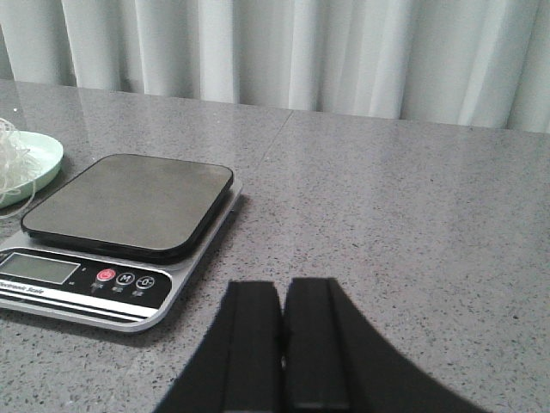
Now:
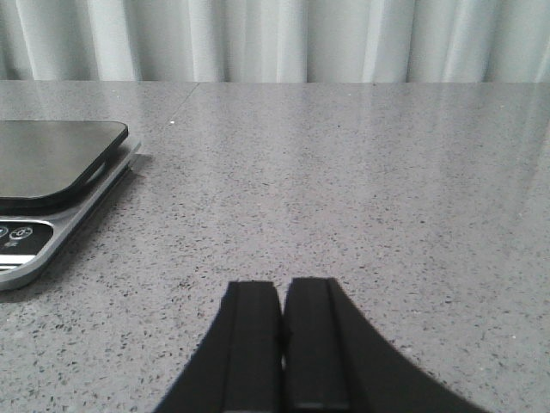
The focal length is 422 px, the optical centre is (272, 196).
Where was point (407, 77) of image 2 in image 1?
[508, 123]
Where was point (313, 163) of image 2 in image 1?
[403, 225]
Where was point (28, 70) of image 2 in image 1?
[140, 81]
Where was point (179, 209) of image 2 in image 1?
[274, 264]
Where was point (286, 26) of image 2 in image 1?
[386, 63]
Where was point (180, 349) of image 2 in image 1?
out of view
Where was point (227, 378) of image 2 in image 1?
on the gripper
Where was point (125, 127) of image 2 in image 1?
[231, 174]
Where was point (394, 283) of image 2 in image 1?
[481, 389]
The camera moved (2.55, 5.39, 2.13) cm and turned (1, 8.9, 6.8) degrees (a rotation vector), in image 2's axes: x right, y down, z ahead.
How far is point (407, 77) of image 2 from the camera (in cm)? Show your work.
Match in image 1: (508, 123)
Lens distortion: small
Without the rotation = (508, 123) rotated by (-1, -8.9, -6.8) degrees = (419, 113)
Parallax in y = 113 - 77 = 36 px
Pixels from centre = 113 - 196 = -83 px
Depth = (focal length * move down - pixels from centre * move ahead) / parallax = (422 * 5.39 - (-83) * 2.13) / 36 = (2274.58 - (-176.79)) / 36 = 2451.37 / 36 = 68.1 cm
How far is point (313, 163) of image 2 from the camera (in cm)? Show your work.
Match in image 1: (403, 225)
Lens distortion: small
Without the rotation = (403, 225) rotated by (-1, -8.9, -6.8) degrees = (337, 220)
Parallax in y = 220 - 163 = 57 px
Pixels from centre = 220 - 196 = 24 px
Depth = (focal length * move down - pixels from centre * move ahead) / parallax = (422 * 5.39 - 24 * 2.13) / 57 = (2274.58 - 51.12) / 57 = 2223.46 / 57 = 39.0 cm
